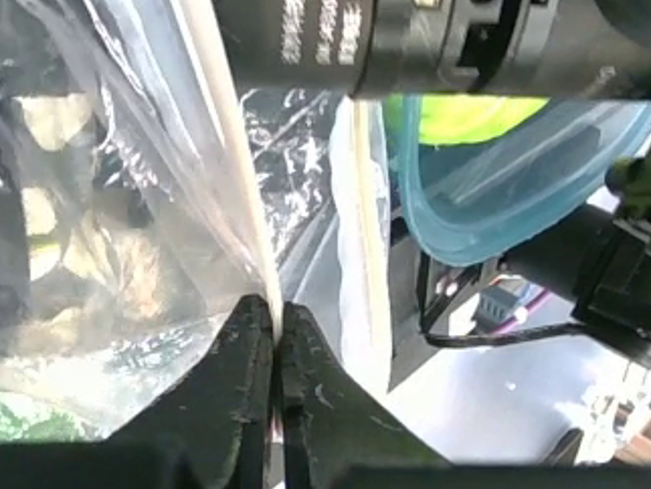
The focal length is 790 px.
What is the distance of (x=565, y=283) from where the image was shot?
1.638ft

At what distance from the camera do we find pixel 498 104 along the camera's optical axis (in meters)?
0.300

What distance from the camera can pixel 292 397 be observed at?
0.098m

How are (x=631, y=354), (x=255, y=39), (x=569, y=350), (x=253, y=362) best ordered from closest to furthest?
(x=253, y=362) → (x=255, y=39) → (x=631, y=354) → (x=569, y=350)

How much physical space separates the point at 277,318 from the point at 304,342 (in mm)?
15

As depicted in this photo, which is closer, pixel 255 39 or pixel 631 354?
pixel 255 39

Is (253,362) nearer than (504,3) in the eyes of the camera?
Yes

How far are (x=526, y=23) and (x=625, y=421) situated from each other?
0.898 meters

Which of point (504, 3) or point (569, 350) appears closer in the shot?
point (504, 3)

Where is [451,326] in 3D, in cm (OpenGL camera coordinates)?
(8.5, -5.5, -54.4)

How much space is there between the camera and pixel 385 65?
143 mm

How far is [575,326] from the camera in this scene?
0.489 meters

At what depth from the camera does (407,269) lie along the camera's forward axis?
0.462 meters

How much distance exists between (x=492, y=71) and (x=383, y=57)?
2.1cm

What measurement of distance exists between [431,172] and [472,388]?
33.3 centimetres

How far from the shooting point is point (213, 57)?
0.447 feet

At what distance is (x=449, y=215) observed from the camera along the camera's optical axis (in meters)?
0.331

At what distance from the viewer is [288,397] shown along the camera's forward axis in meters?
0.099

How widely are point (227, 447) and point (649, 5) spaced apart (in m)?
0.097

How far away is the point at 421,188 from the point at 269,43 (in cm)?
19.1

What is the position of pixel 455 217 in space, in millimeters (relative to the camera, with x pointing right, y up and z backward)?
(54, 12, -334)

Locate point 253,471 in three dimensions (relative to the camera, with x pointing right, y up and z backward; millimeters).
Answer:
(-7, -23, -80)

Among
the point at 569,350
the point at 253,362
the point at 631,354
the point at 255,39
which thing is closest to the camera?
the point at 253,362
